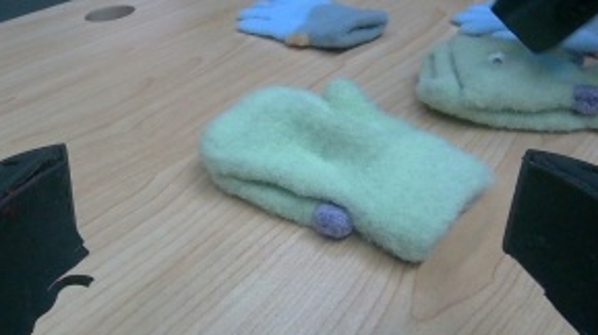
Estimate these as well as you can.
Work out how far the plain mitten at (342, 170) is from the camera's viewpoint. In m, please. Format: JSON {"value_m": 0.181}
